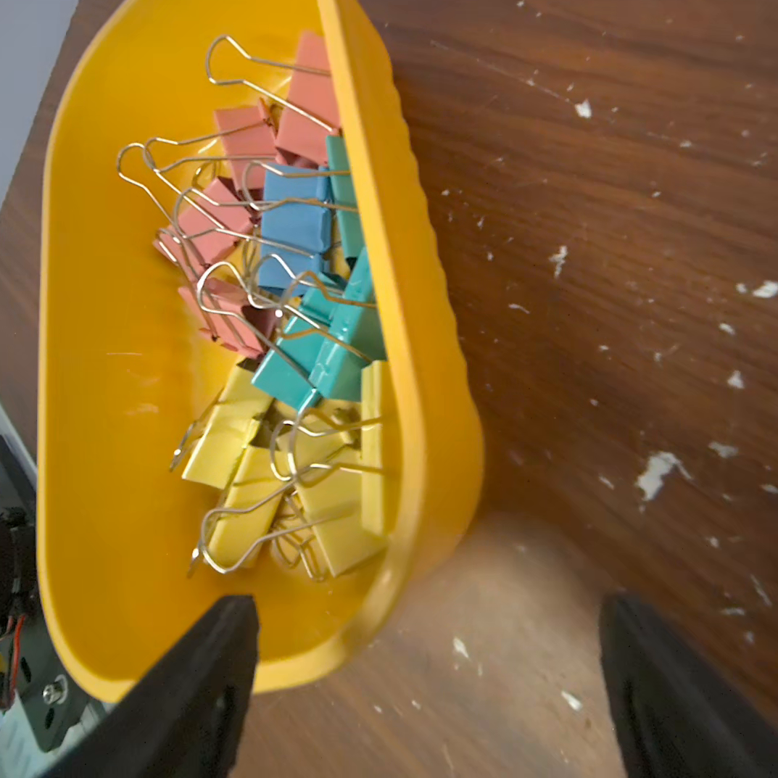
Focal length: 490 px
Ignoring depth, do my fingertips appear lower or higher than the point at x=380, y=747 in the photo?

higher

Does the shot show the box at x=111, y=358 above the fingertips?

yes

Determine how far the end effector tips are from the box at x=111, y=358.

190 millimeters

